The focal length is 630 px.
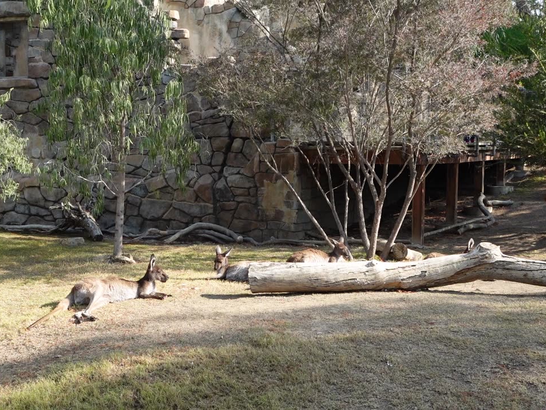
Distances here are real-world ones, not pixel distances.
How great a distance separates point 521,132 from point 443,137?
15.0ft

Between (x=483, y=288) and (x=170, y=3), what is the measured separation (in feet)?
49.4

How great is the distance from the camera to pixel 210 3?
66.8 feet

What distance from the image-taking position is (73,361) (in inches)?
230

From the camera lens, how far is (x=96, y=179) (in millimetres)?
16331

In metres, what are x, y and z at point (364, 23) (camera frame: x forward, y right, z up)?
(10.76, 1.55, 3.07)

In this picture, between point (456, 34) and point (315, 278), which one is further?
point (456, 34)

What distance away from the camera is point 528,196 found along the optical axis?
22878 mm

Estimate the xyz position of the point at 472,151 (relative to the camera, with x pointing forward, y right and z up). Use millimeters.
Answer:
(18556, 5776, 1555)

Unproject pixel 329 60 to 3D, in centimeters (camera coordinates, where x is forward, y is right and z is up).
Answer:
(1124, 100, 255)

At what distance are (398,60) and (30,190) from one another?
12.1 meters

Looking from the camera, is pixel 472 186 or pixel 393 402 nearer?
pixel 393 402

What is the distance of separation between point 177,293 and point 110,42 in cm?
428

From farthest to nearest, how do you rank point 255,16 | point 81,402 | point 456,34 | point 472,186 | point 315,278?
1. point 472,186
2. point 255,16
3. point 456,34
4. point 315,278
5. point 81,402

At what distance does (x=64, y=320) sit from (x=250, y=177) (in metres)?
9.66

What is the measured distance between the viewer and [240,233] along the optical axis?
1679 centimetres

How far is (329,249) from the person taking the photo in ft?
47.4

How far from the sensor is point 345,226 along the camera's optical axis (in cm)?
1391

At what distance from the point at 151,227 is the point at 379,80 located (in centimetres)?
862

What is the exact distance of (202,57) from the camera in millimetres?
13926

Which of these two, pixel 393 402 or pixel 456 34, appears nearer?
pixel 393 402

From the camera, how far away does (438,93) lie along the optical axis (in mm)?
10696

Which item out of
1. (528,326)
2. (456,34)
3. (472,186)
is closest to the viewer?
(528,326)
